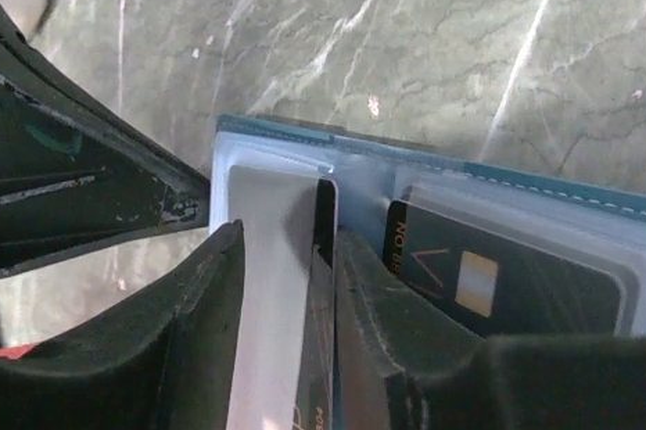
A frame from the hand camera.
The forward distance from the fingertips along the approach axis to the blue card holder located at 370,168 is 8 millimeters.
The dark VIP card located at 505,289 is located 57 millimeters from the end effector's fingertips.
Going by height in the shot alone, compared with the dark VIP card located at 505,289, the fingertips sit higher.
